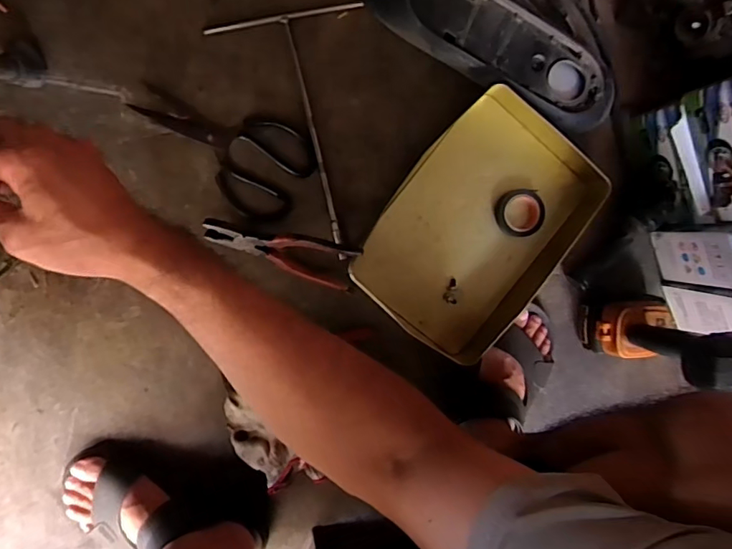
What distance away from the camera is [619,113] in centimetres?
68.5

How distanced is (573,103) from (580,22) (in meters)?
0.118

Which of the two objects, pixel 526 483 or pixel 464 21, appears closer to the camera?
pixel 526 483

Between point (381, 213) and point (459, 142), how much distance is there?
137mm

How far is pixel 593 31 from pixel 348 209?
416mm

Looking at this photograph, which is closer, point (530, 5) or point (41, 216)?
point (41, 216)

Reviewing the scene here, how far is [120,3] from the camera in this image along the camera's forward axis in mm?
604

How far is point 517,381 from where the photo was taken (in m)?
0.646

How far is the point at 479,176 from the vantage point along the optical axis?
2.161 ft

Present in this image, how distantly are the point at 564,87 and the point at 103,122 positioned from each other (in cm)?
57.7

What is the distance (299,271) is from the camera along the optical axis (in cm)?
64.5

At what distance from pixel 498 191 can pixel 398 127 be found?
0.573 feet

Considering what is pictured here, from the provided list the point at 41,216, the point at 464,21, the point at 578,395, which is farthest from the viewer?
the point at 578,395

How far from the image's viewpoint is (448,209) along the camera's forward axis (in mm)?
668

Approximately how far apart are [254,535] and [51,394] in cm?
31.3

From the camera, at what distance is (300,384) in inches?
13.53

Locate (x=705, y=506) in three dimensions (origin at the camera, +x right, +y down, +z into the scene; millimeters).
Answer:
(172, 117, 247)

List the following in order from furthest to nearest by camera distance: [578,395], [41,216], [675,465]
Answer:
[578,395]
[41,216]
[675,465]

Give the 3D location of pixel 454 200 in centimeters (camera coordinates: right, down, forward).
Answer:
(11.9, -9.9, 66.5)

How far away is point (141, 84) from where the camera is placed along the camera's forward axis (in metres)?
0.612

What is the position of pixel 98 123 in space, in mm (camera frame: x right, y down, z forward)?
(-318, -180, 614)

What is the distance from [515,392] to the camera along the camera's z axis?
0.634 meters

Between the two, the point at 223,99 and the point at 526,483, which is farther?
the point at 223,99
